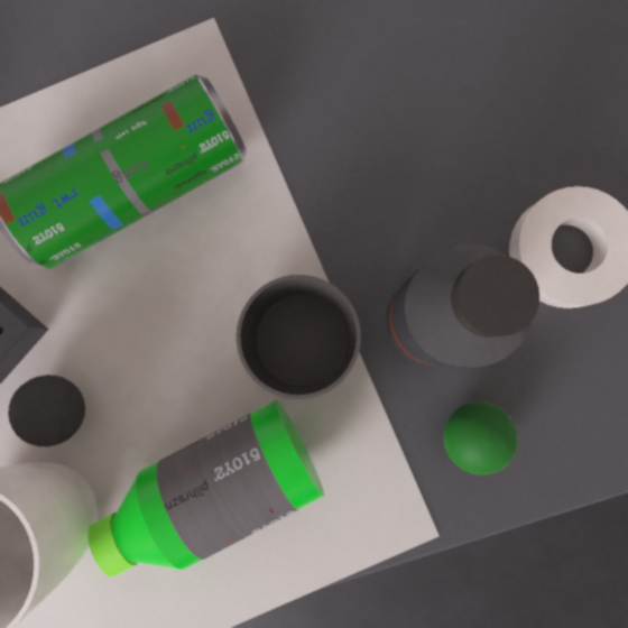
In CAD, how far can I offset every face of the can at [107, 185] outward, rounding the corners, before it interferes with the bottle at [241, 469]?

Approx. 123 mm.

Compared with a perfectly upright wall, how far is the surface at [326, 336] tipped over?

Approx. 90 deg.

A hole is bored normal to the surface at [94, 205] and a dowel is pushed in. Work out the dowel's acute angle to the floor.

Approx. 51 deg.

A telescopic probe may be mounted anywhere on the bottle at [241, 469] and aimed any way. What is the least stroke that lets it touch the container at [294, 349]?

Approx. 5 mm.

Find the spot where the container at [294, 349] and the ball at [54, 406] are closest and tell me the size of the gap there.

Approx. 96 mm.

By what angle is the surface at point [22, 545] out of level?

Approx. 0 deg.

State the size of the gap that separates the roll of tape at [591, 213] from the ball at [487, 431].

Approx. 68 mm.

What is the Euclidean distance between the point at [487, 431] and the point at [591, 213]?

Approx. 138 mm.

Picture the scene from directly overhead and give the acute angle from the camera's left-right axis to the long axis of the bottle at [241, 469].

Approx. 27 deg.

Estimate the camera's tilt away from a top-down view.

Approx. 4 deg.

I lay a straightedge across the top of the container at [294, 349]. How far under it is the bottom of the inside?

Approx. 55 mm.

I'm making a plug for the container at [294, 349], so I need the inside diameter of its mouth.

Approx. 58 mm.

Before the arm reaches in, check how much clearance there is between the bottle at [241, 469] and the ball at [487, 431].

Approx. 71 mm.

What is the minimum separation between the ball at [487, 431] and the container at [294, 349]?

Approx. 63 mm.

